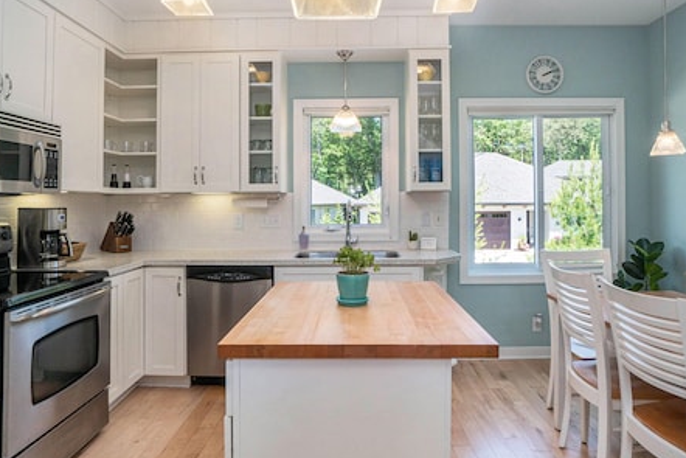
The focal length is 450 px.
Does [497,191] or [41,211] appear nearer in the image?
[41,211]

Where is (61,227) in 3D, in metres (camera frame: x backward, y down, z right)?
(-2.90, -0.02, -1.78)

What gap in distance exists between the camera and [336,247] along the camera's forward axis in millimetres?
3875

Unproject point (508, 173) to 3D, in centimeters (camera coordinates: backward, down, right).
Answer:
(-391, -50, 146)

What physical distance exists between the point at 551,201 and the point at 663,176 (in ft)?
2.87

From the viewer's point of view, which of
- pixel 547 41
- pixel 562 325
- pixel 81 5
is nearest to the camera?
pixel 562 325

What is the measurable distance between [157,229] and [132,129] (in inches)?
34.7

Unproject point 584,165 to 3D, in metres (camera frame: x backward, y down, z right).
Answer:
(-3.89, -0.57, 2.13)

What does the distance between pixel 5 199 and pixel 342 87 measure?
252cm

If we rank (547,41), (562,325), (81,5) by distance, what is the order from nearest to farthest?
(562,325), (81,5), (547,41)

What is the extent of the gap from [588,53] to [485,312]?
94.9 inches

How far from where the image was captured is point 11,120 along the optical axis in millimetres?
2334

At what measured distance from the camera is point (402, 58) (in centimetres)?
369

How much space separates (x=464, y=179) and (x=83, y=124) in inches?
115

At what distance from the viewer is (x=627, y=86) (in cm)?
377

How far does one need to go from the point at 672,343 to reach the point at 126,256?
3.34 metres

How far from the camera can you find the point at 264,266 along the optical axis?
3.30 m

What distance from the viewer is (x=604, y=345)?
6.72 feet

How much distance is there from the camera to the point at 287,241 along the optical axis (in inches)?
154

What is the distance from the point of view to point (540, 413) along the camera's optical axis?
2.87m

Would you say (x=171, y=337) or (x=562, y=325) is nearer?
(x=562, y=325)

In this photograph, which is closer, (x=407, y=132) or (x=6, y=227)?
(x=6, y=227)

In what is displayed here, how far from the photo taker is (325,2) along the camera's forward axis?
5.14ft
